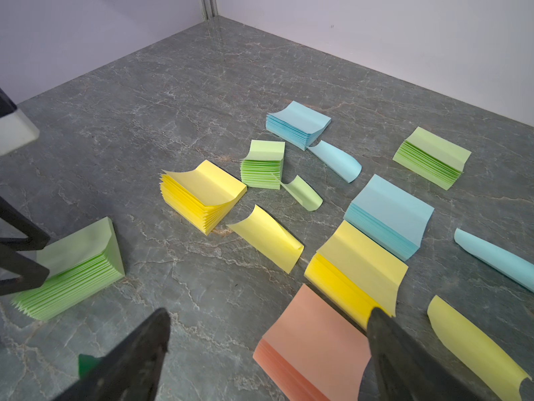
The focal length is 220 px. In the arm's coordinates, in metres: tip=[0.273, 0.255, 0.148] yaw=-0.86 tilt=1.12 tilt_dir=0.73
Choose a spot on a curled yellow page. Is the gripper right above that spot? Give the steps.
Curled yellow page: pixel (479, 353)
Where the gripper would land: (272, 348)
Offset right in the image ≈ 0.179 m
Offset up in the image ≈ 0.001 m
Image right, in the arm's axes = (cos(yaw), sin(yaw)) = (cos(-0.86), sin(-0.86)) = (0.652, -0.758)
Image up, in the arm's axes = (-sin(yaw), cos(yaw)) = (0.758, 0.652)
Move = offset right * image right + offset up * image up = 0.179 * (0.652, -0.758) + 0.001 * (0.758, 0.652) = (0.117, -0.135) m
New position = tip + move = (0.273, 0.255) + (0.117, -0.135) = (0.390, 0.120) m
Length of the move = sqrt(0.117^2 + (-0.135)^2) = 0.179 m
Lined up (within 0.02 m)? 0.179 >= 0.02, so no
